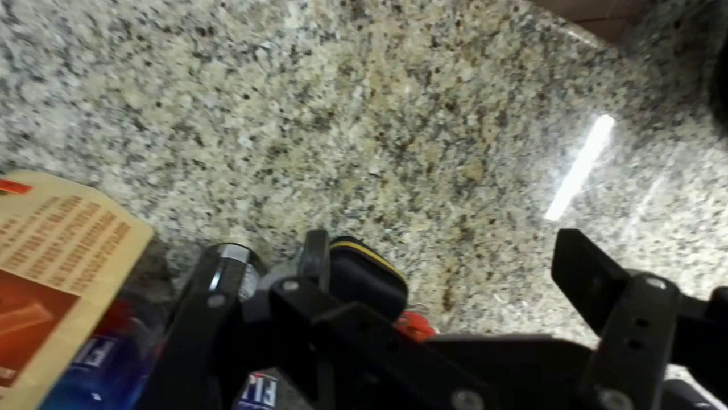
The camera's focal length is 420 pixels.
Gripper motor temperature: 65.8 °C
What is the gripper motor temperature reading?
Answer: The gripper motor temperature reads 65.8 °C.
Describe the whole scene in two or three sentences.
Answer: The camera looks down at a shiny, speckled stone surface in beige, grey and brown, with a bright streak of reflected light on the right. Black gripper parts cover much of the bottom edge. Near the lower left are several items, including a tan package with reddish print, something blue, and a black object with a yellow stripe.
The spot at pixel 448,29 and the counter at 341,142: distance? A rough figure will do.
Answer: 139 millimetres
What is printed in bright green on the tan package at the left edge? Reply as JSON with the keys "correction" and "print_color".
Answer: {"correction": "The print on the tan package is not bright green; it is reddish-orange.", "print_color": "reddish-orange"}
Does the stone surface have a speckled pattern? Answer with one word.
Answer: Yes
